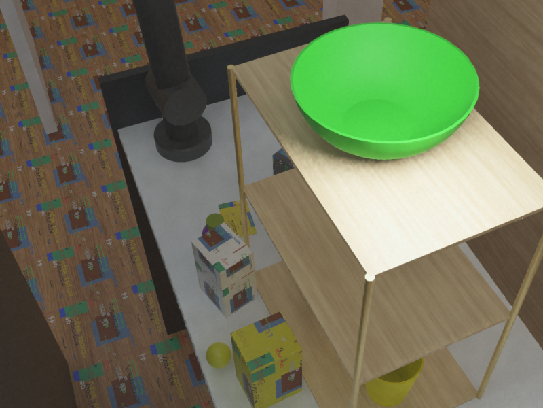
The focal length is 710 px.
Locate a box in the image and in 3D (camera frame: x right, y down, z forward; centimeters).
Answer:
(225,269), at (-6.9, 9.8, 107.3)

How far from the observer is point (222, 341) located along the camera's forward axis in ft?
3.73

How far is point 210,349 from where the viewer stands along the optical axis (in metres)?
1.09

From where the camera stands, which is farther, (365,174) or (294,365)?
(294,365)

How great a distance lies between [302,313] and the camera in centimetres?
116.1

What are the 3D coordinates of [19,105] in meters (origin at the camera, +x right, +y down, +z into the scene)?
(-0.975, -0.379, 2.762)

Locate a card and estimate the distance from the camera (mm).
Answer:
[235,217], 1303 mm

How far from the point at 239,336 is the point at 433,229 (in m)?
0.39

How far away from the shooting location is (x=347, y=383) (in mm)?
1078

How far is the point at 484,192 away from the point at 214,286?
517mm

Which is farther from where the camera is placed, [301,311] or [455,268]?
[301,311]

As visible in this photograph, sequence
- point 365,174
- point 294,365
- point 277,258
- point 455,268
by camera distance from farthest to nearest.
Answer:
point 277,258, point 294,365, point 455,268, point 365,174

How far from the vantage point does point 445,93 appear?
31.39 inches

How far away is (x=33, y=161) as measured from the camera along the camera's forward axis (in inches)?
100.83

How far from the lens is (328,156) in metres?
0.78

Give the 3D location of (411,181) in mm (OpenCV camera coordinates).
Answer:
(147, -23, 749)

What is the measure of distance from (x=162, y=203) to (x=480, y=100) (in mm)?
688

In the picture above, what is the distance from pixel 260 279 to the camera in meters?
1.21

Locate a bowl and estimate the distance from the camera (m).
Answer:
(383, 89), 0.836 m

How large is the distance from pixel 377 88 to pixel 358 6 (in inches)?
61.15
